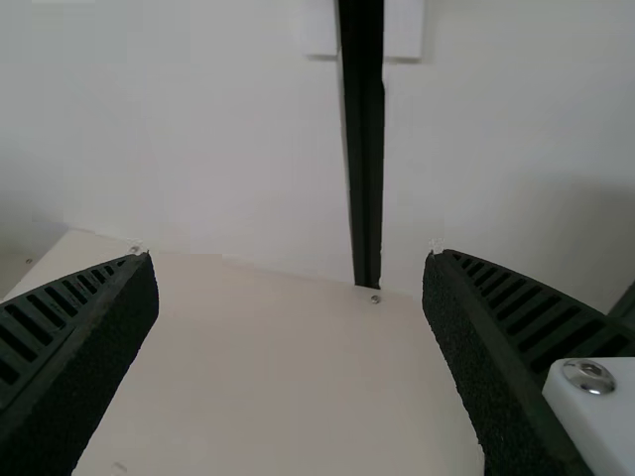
measured depth of the point at (x=276, y=210): 0.52m.
more distant: the point at (x=48, y=106) or the point at (x=316, y=111): The point at (x=48, y=106).
the point at (x=395, y=197) camera range: 0.44m.
nearest pick (the point at (x=376, y=357), the point at (x=228, y=112)): The point at (x=228, y=112).
